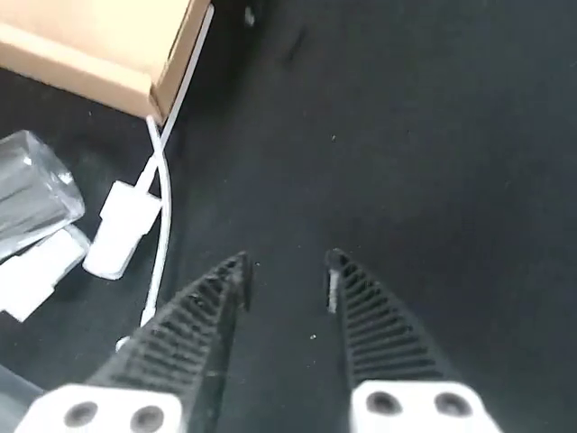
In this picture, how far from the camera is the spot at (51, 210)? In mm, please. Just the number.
175
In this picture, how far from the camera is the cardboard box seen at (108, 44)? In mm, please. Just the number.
200
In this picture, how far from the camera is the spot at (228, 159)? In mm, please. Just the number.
206
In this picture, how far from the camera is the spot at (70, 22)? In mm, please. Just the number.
197
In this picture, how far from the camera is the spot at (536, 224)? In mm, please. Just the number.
235
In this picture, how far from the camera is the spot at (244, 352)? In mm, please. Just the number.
209
